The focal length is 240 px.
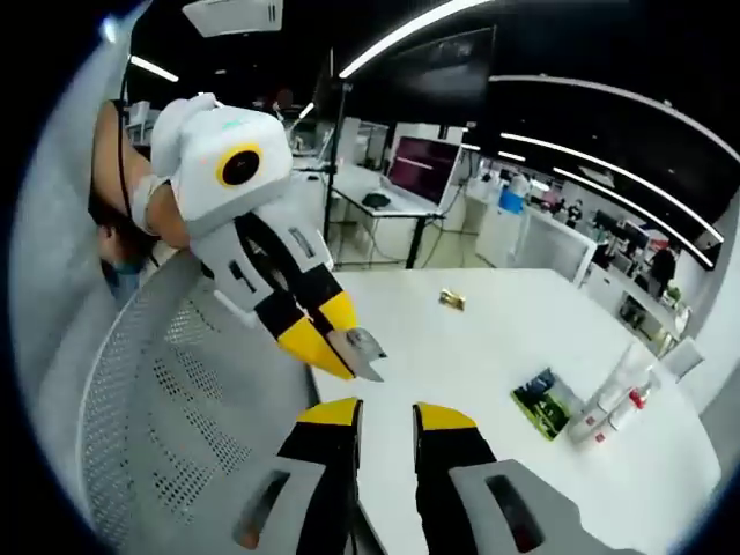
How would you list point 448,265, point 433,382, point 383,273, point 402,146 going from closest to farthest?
1. point 433,382
2. point 383,273
3. point 402,146
4. point 448,265

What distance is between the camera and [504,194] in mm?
2641

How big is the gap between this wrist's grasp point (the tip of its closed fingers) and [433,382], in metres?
0.237

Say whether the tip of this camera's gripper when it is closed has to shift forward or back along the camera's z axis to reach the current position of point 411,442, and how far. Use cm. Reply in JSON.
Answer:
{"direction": "forward", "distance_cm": 12.4}

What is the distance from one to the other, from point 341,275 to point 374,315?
0.491 ft

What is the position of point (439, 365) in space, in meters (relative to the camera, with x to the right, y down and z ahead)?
(0.088, 0.122, 0.372)

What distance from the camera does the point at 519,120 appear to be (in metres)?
3.316

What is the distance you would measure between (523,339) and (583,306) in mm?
524

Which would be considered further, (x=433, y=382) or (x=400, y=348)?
(x=400, y=348)

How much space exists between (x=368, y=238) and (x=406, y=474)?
2.090 metres

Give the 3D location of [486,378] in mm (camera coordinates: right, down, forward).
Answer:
(167, 148, 362)

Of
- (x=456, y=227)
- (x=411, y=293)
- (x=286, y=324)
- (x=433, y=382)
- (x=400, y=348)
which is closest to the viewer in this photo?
(x=286, y=324)

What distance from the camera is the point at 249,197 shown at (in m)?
0.120

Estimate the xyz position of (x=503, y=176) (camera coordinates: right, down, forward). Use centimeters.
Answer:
(261.6, -250.1, 454.0)

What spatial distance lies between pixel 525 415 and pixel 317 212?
5.639ft

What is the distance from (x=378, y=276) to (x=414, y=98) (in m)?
0.647

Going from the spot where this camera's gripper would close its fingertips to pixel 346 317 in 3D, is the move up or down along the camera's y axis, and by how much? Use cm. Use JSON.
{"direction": "up", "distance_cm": 3.9}

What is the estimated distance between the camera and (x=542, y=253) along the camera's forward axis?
43.60 inches

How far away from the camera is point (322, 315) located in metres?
0.136

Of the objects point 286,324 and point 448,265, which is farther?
point 448,265

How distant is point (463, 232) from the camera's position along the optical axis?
12.420 feet

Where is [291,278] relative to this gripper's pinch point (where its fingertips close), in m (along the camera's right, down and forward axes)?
(-0.068, -0.062, 0.014)

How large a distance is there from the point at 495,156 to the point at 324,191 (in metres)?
4.948

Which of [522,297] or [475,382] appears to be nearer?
[475,382]

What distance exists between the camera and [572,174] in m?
3.688

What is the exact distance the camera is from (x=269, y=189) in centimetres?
12.8

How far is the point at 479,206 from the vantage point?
11.325ft
